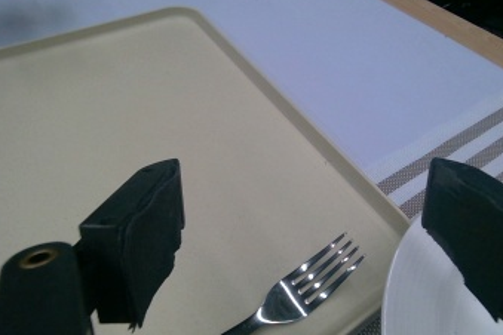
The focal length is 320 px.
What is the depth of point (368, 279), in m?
0.193
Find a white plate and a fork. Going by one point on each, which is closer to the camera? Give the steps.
White plate: pixel (431, 306), depth ≈ 16.3 cm
Fork: pixel (297, 294), depth ≈ 18.7 cm
Depths: 16.3 < 18.7
Closer to the camera: white plate
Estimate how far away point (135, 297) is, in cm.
6.6
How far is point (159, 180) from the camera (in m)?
0.081
